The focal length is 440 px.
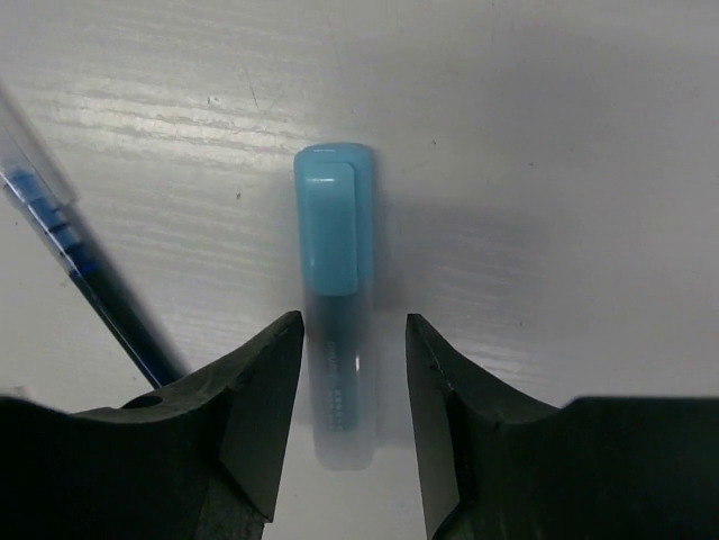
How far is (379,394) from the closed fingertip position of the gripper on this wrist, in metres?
0.038

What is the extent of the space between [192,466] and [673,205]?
0.166 metres

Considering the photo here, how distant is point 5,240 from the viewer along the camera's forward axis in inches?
5.84

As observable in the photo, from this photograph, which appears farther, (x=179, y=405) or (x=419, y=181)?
(x=419, y=181)

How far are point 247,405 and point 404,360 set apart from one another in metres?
0.089

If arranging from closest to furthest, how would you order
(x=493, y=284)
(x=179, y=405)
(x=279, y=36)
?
(x=179, y=405) → (x=279, y=36) → (x=493, y=284)

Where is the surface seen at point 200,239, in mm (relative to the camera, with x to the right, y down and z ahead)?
(-58, -9, 150)

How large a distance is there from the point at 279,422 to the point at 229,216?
0.233 ft

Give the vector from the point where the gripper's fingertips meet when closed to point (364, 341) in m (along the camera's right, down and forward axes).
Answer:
(0.004, 0.007, 0.006)

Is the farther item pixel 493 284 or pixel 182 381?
pixel 493 284

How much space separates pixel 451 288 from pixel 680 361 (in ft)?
0.317

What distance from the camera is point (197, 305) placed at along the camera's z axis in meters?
0.157

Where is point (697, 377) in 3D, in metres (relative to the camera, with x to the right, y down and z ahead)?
(0.129, 0.044, 0.172)

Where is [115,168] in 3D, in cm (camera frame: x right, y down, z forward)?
(-8.3, -3.2, 14.3)

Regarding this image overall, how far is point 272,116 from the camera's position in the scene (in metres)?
0.139

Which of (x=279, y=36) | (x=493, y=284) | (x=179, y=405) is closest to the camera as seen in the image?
(x=179, y=405)

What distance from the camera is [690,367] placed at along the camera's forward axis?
0.559 feet

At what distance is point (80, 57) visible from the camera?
5.22 inches

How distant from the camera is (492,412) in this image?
0.226ft

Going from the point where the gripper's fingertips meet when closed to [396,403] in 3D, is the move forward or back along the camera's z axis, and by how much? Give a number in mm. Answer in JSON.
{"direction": "forward", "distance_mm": 22}

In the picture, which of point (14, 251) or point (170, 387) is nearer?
point (170, 387)

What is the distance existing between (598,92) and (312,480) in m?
0.178

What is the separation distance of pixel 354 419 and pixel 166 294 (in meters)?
0.083

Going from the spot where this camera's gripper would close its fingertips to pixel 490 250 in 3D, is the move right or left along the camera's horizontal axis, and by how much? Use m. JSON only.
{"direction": "right", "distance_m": 0.048}

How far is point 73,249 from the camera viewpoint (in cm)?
14.7

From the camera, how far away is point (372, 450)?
17.8 centimetres

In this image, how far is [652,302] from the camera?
162 millimetres
